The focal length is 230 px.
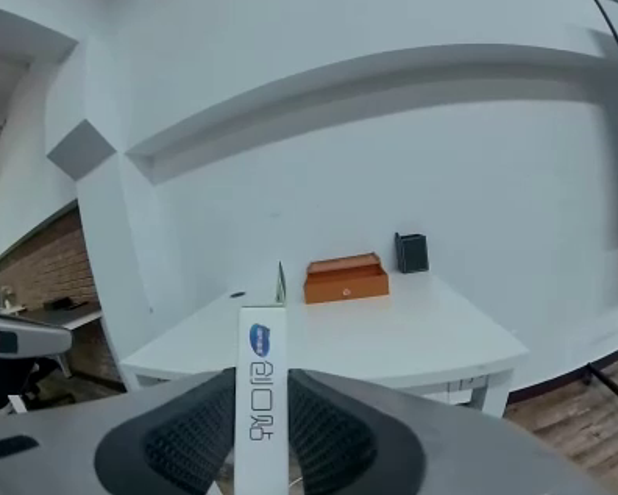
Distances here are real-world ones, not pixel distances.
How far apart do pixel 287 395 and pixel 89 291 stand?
2421 millimetres

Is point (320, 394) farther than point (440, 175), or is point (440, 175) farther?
point (440, 175)

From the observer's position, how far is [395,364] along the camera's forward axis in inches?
18.16

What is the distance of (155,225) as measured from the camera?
4.065 feet

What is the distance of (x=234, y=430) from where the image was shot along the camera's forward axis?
0.089 m

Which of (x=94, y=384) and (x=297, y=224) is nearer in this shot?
(x=297, y=224)

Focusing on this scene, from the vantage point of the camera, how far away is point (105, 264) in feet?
3.733

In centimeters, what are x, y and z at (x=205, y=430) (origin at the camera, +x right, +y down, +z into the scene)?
(-3.7, 7.1, 7.1)

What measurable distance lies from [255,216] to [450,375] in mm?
1075

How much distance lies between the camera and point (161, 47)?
926 millimetres

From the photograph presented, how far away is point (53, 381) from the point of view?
163.4 centimetres

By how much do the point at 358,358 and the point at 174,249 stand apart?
1.270 m

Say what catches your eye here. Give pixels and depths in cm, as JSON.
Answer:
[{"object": "small dark container", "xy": [409, 252], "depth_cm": 104.8}]

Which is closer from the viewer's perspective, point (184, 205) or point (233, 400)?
point (233, 400)

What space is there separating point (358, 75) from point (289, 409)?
1321 mm

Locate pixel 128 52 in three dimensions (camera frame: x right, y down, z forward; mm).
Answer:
(-1047, -1249, 942)

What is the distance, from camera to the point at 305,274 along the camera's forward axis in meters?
1.234

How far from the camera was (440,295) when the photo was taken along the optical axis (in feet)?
2.502
